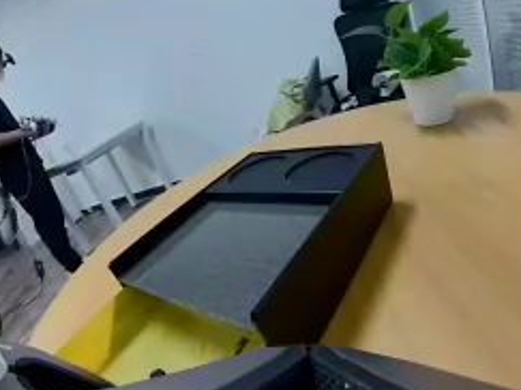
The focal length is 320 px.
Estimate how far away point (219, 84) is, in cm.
250.3
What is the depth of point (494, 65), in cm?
103.5
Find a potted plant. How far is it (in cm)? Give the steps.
Location: (427, 56)
Opposite edges: (399, 77), (459, 38)
Apparent size = sqrt((459 - 399)^2 + (77 - 38)^2) = 72 px
Real size: about 11.6 cm
Depth = focal length * real size / apparent size = 320 * 11.6 / 72 = 51.6 cm
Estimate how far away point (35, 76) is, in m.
2.569
